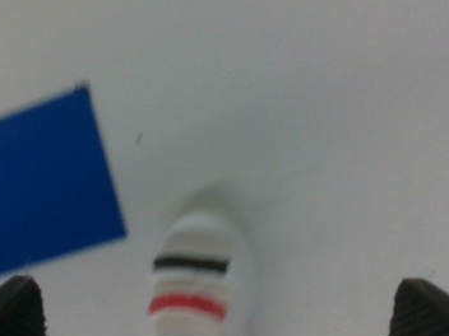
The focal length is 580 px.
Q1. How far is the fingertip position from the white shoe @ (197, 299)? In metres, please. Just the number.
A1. 0.160

